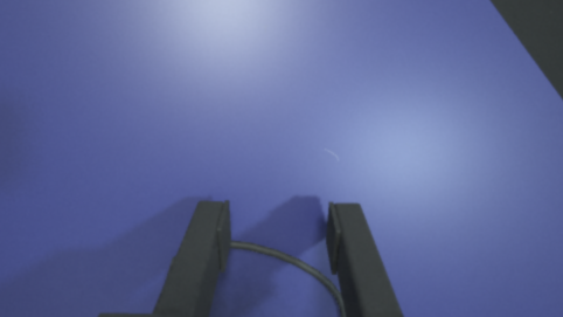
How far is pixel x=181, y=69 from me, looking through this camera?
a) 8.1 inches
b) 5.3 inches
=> b)
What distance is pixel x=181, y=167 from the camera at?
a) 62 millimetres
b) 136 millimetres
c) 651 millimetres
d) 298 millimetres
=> b)
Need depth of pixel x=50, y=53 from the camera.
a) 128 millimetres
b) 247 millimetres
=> a)
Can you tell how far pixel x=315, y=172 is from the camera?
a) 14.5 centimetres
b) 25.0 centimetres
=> a)
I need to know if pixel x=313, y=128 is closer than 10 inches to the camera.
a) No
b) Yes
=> b)
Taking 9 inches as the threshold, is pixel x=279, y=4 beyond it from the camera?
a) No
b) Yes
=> a)
